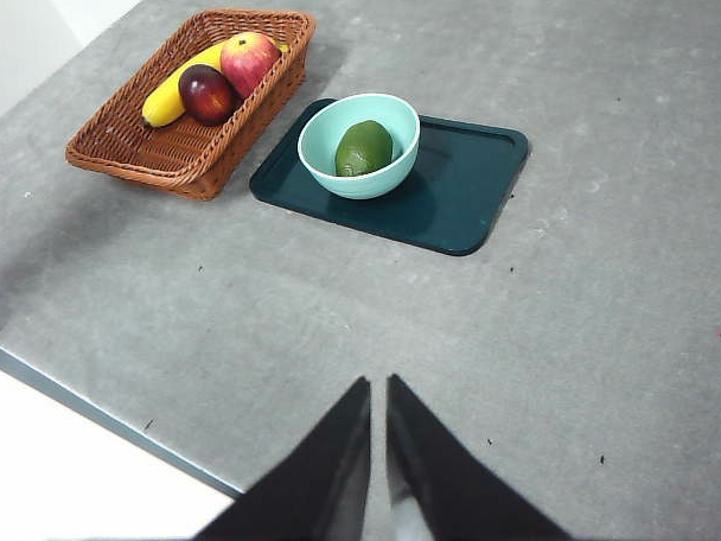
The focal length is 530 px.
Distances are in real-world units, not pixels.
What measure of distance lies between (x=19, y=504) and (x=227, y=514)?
1.512 feet

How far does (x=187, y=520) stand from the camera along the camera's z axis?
1.293 ft

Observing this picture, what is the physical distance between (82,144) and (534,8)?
561mm

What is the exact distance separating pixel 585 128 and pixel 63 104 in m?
0.690

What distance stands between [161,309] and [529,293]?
33.7 cm

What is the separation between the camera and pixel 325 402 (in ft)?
1.389

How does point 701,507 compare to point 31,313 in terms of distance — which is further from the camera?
point 31,313

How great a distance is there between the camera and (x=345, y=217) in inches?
20.76

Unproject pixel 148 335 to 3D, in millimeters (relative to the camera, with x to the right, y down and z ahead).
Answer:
(-194, 59, 499)

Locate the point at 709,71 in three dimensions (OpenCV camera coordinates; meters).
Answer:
(0.361, -0.205, 0.542)

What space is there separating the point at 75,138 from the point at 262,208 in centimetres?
22.4

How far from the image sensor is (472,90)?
23.71 inches

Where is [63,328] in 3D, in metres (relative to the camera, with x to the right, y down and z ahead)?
(-0.285, 0.055, 0.525)

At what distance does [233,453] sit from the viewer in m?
0.416

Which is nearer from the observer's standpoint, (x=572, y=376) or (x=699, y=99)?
(x=572, y=376)

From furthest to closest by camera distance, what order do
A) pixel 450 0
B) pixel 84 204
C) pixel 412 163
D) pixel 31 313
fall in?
1. pixel 450 0
2. pixel 84 204
3. pixel 31 313
4. pixel 412 163

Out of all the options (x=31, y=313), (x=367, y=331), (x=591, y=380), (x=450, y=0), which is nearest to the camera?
(x=591, y=380)

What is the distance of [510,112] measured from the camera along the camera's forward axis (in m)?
0.570

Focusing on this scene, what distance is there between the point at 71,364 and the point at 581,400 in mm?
437

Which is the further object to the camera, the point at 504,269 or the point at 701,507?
the point at 504,269

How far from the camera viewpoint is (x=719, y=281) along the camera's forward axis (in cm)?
41.1

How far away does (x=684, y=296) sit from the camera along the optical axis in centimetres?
41.0

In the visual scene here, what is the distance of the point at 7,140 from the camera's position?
74.1 cm
